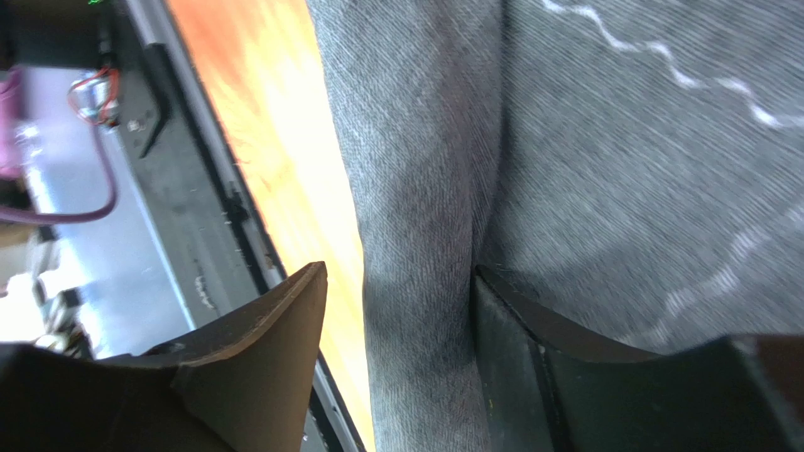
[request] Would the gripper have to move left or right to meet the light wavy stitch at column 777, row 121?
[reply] Right
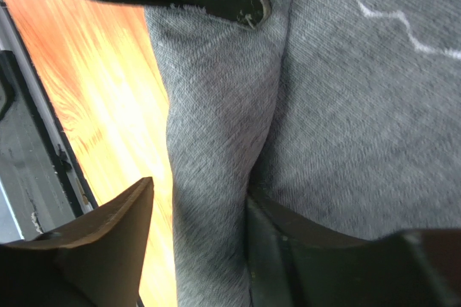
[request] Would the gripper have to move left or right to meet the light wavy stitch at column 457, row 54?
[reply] Right
